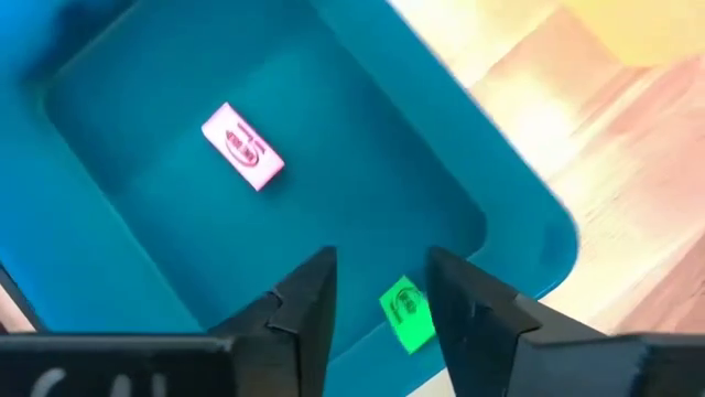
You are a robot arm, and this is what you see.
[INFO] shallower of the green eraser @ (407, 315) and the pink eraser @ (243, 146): The green eraser.
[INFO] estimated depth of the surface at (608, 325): 18.5 cm.
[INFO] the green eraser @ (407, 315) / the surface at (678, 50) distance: 19.4 cm.
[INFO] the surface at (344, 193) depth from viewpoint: 19.8 cm.
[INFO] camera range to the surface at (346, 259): 19.7 cm.
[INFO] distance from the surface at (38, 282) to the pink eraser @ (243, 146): 11.1 cm.
